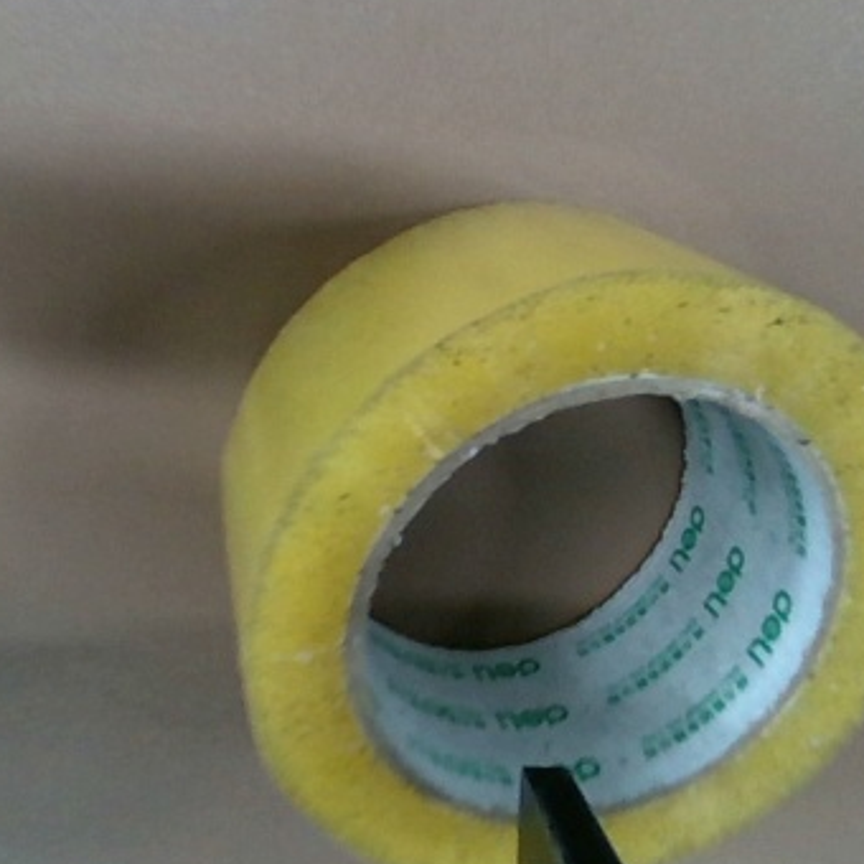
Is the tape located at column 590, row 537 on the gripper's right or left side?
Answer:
right
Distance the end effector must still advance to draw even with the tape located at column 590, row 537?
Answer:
about 1.6 in
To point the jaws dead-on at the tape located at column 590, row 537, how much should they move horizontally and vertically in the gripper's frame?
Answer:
right by 2.8 in and up by 1.4 in
